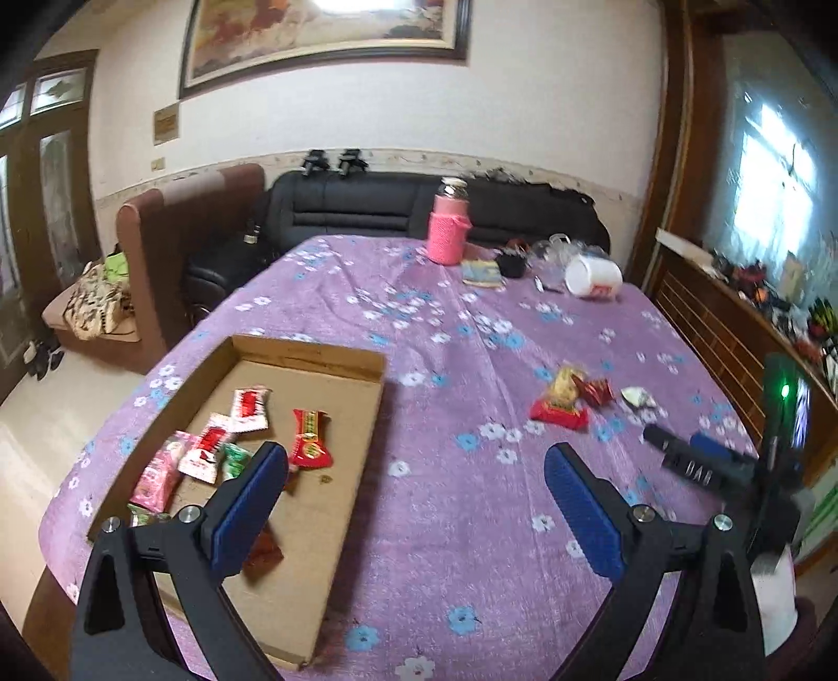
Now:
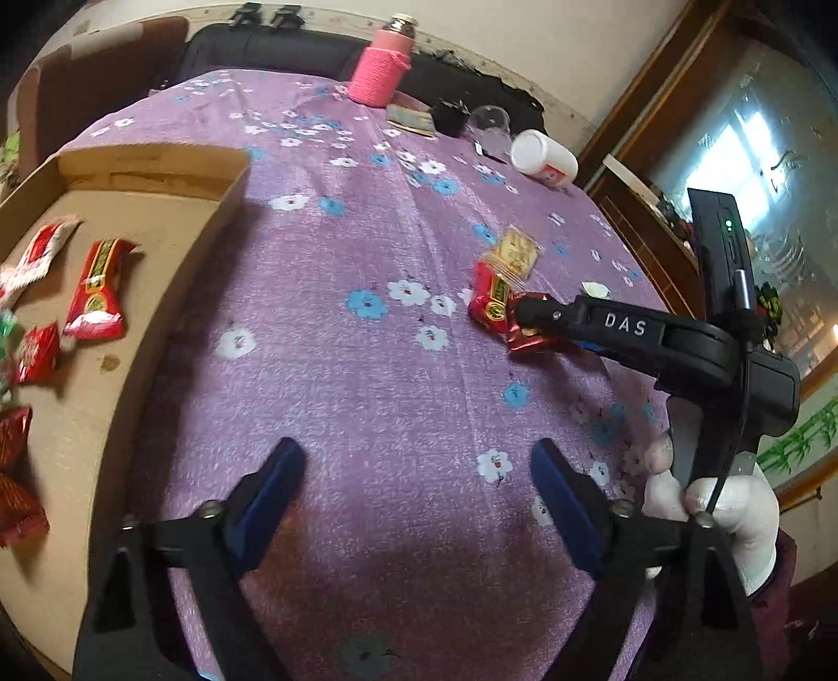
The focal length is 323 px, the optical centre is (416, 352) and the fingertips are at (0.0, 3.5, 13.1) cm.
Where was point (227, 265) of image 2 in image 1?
[385, 426]
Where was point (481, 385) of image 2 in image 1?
[536, 480]
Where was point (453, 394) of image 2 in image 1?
[518, 487]
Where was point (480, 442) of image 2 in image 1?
[534, 511]
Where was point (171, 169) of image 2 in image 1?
[331, 361]
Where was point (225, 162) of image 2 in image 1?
[374, 361]
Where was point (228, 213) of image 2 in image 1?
[380, 393]
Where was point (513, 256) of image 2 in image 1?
[563, 389]
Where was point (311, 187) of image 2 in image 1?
[424, 367]
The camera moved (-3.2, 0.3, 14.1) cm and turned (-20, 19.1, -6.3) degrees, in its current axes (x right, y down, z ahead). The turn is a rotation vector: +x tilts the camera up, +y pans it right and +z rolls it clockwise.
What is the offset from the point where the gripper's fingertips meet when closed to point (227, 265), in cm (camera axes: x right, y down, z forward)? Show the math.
Same point in image 1: (385, 426)
Lens distortion: too large to triangulate
Depth by eye ~ 15.3 cm
Right of the camera ~ -10.6 cm
Down from the camera ~ -4.8 cm
Offset = (right, down, depth) - fingertips = (-10.6, -4.8, 15.3) - (0.0, 3.5, 13.1) = (-10.6, -8.3, 2.2) cm
Between the fingers? no
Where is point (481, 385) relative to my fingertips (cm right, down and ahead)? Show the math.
Same point in image 1: (536, 480)
Lens distortion: too large to triangulate
Depth by eye ~ 17.9 cm
Right of the camera = (x - centre x) * depth / focal length = (481 - 416) * 17.9 / 323 = 3.6 cm
Down from the camera = (y - centre y) * depth / focal length = (385 - 352) * 17.9 / 323 = 1.8 cm
Offset = (right, down, depth) - fingertips = (3.6, 1.8, 17.9) - (0.0, 3.5, 13.1) = (3.6, -1.7, 4.8) cm
Between the fingers? no
